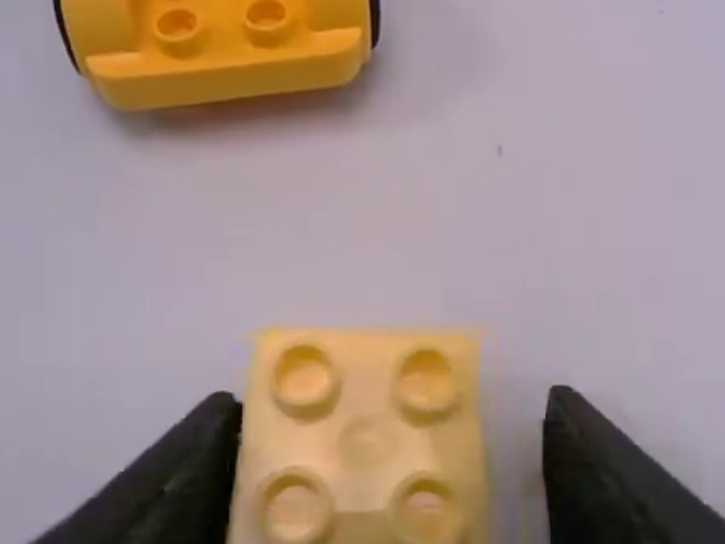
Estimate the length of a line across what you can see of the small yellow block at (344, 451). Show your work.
Real span ~ 3.1 cm
Edge pixels: (239, 451), (485, 451)
Span in the image = 485 - 239 = 246 px
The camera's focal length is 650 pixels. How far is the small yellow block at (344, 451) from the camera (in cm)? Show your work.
Depth = focal length * real span / span in the image = 650 * 3.1 / 246 = 8.2 cm
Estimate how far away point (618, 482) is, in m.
0.065
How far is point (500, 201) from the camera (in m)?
0.130
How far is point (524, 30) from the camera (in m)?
0.156
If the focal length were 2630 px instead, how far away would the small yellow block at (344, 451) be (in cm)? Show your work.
Depth = focal length * real span / span in the image = 2630 * 3.1 / 246 = 33.1 cm
